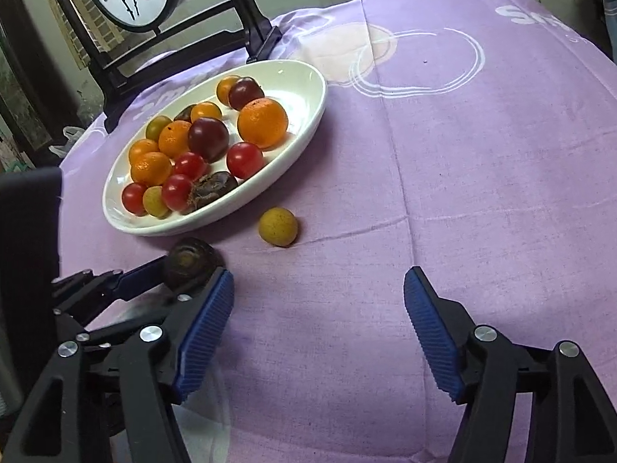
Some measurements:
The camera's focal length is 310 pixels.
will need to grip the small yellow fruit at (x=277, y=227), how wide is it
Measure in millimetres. About 26 mm.
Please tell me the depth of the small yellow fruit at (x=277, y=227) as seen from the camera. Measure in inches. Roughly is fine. Approximately 8 in.
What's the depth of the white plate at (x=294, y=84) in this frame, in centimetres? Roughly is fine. Maybe 32 cm.
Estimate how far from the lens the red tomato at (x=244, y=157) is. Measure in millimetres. It's 231 mm away.
